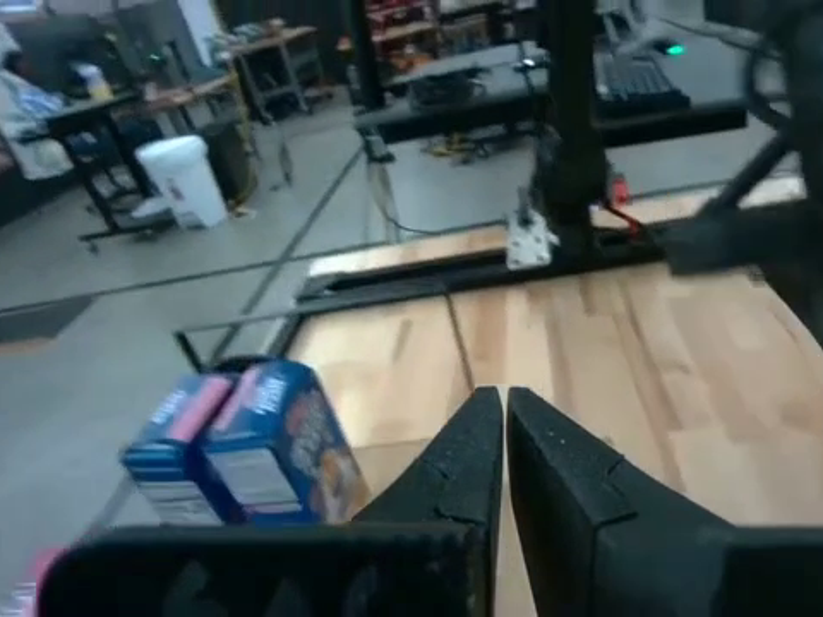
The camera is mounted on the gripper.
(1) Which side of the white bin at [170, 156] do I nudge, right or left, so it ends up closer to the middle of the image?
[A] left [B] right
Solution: [A]
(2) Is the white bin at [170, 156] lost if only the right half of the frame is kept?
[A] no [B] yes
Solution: [B]
